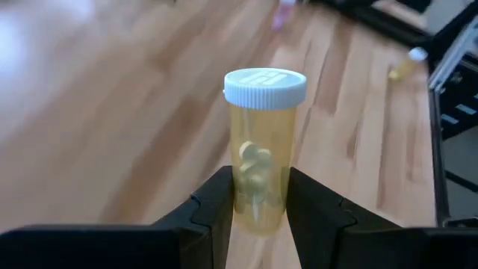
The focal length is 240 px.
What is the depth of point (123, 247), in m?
0.034
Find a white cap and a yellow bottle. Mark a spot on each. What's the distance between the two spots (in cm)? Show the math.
White cap: at (259, 88), depth ≈ 7.4 cm
Yellow bottle: at (400, 72), depth ≈ 46.7 cm
Gap across the image ≈ 32.6 cm
Depth gap = 46.7 - 7.4 = 39.3 cm
Distance = √(gap across the image² + depth gap²) = √(32.6² + 39.3²) = 51.1 cm
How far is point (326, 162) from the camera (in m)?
0.345
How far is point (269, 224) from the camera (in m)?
0.098
